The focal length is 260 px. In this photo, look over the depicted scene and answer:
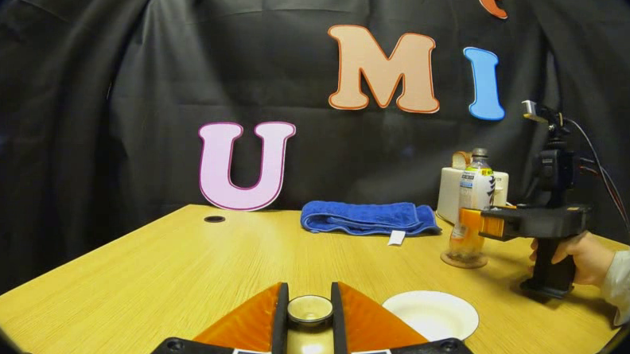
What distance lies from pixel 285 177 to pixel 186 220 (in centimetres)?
31.5

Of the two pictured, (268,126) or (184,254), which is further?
(268,126)

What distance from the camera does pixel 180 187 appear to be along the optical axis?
0.738 m

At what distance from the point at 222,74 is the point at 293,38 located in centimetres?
26.1

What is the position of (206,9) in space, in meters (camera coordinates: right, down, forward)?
(-0.394, -0.690, 0.675)

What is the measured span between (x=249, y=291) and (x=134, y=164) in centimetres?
63.1

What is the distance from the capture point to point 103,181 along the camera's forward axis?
58.6 cm

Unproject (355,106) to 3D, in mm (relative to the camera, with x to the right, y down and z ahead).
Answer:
(118, -228, 700)

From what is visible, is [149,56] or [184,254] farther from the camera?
[149,56]

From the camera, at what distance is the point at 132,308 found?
0.183 meters

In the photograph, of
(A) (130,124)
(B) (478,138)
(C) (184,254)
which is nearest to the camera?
(C) (184,254)

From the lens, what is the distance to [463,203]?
0.357 m

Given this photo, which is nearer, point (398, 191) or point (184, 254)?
point (184, 254)

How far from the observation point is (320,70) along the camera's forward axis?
27.29 inches

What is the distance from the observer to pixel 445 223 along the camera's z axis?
0.601 m

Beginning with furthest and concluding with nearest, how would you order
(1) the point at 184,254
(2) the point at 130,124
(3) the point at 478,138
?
(3) the point at 478,138
(2) the point at 130,124
(1) the point at 184,254

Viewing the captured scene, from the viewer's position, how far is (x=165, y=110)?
2.297 ft

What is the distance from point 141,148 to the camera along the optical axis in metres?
0.655

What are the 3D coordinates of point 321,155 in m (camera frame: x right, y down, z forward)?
(0.020, -0.071, 0.734)

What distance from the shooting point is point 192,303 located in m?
0.226

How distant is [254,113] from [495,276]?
2.444 feet

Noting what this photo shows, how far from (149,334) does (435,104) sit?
2.854 feet

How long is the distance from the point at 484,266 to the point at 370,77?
0.625m
